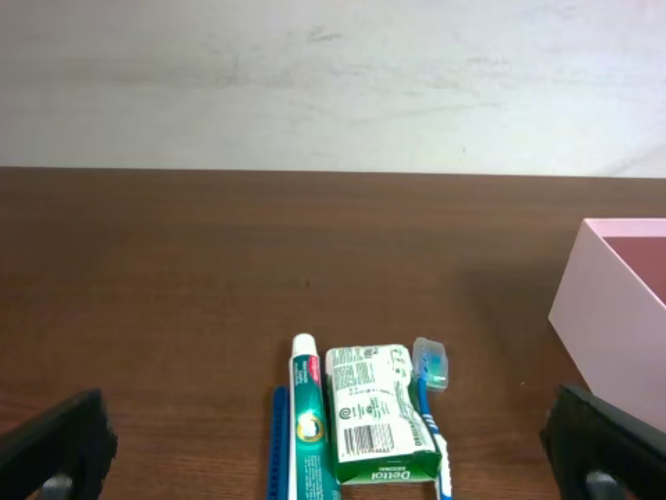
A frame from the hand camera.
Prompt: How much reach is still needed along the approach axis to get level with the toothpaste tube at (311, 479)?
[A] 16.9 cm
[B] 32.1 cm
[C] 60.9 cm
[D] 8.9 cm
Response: D

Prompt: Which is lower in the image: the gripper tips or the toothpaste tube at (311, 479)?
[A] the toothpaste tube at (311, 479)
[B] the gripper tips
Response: A

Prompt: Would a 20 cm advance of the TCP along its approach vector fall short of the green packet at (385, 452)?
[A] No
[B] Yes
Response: A

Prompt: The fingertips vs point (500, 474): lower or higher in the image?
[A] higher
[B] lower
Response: A

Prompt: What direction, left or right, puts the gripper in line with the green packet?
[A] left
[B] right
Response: B

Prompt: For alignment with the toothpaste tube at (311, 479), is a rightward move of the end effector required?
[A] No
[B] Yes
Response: A

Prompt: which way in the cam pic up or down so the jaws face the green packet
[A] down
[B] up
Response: A

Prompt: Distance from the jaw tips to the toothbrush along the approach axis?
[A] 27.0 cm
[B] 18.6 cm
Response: B

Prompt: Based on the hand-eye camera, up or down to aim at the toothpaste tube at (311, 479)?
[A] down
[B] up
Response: A

